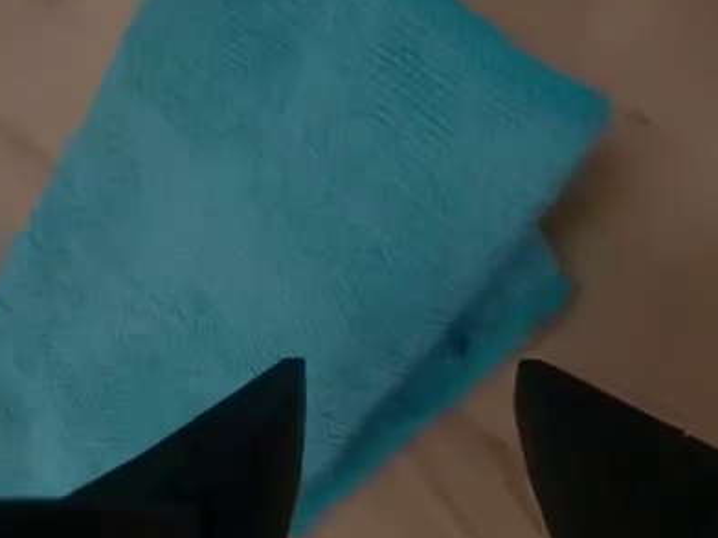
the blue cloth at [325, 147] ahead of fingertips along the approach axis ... 0.04 m
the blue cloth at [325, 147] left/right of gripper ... Left
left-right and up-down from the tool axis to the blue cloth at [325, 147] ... Left by 0.02 m, up by 0.04 m
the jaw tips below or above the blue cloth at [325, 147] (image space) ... Below
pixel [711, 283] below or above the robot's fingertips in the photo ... Above
